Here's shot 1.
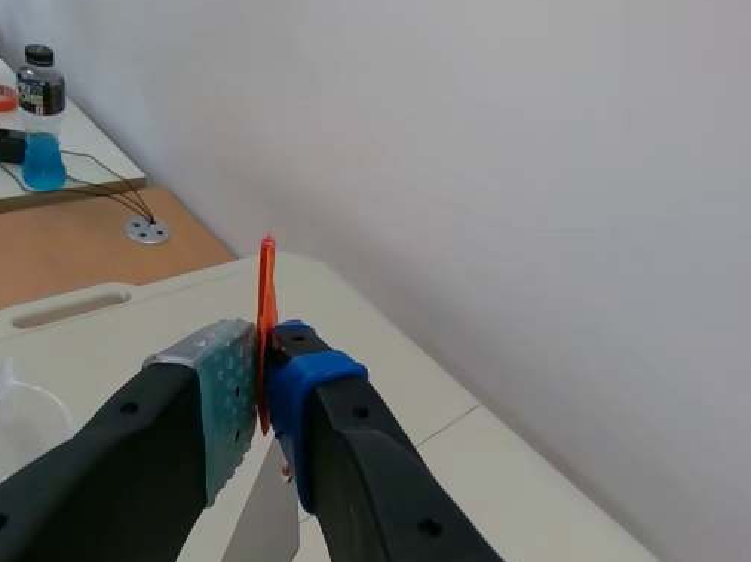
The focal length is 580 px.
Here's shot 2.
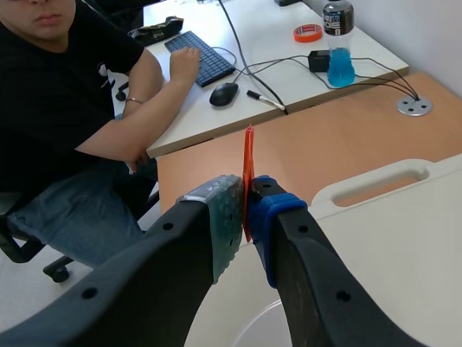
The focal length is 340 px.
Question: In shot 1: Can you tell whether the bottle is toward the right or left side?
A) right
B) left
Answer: B

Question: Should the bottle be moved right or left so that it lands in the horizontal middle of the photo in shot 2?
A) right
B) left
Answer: B

